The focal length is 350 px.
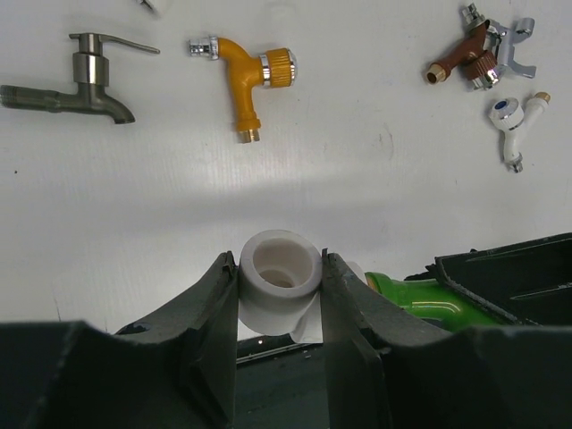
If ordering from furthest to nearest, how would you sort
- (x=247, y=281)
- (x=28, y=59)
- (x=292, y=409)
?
(x=292, y=409)
(x=28, y=59)
(x=247, y=281)

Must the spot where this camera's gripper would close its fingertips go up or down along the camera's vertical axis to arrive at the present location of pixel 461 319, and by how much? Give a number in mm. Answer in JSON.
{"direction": "down", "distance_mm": 31}

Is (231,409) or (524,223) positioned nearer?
(231,409)

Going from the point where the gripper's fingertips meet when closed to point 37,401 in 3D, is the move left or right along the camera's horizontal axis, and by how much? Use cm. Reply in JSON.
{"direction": "left", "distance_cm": 2.0}

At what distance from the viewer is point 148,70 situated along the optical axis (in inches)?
13.58

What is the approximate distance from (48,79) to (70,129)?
0.152ft

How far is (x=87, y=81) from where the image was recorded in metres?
0.31

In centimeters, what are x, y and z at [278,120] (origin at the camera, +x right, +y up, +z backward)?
(-1.1, 11.3, -39.7)

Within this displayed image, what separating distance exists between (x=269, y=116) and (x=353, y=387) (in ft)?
1.16

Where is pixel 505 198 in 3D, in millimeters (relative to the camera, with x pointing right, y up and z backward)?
(336, 33, -537)

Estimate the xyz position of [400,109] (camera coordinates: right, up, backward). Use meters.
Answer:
(0.145, 0.142, -0.448)

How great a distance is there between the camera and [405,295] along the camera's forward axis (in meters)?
0.17

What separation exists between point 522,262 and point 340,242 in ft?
0.93

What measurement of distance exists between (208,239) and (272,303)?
278 mm

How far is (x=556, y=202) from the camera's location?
577 mm

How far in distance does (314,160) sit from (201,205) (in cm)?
14.2

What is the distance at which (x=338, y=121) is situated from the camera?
1.384ft

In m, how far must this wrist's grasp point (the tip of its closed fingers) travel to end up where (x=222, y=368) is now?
0.06

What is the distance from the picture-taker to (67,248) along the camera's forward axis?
0.35m

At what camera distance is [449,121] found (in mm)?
477

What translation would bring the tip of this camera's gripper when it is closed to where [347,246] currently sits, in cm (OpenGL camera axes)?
(7.9, -1.7, -30.7)

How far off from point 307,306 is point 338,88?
339mm

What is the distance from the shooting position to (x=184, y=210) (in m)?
0.38

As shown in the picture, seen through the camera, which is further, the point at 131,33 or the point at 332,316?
the point at 131,33

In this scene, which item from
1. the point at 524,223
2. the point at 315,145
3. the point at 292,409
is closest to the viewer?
the point at 315,145

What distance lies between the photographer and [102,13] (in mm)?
324

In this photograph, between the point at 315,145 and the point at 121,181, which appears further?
the point at 315,145
